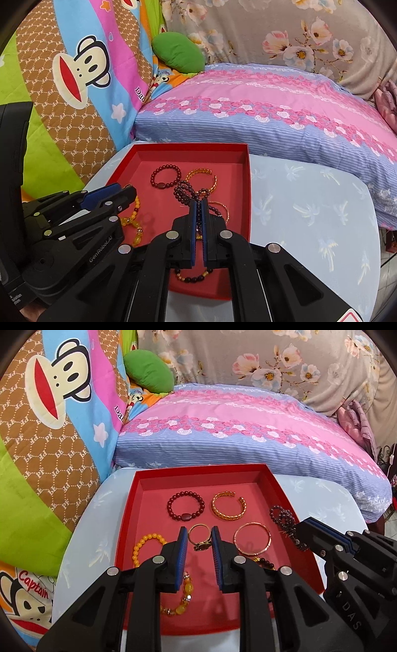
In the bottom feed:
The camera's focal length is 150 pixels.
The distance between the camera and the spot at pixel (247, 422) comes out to 44.0 cm.
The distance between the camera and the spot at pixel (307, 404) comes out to 78.7 cm.
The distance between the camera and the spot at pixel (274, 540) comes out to 21.1 cm.
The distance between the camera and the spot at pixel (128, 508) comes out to 20.5 cm.
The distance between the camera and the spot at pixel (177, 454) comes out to 36.8 cm.
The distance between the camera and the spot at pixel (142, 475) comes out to 25.7 cm.
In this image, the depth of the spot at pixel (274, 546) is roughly 20.3 cm.
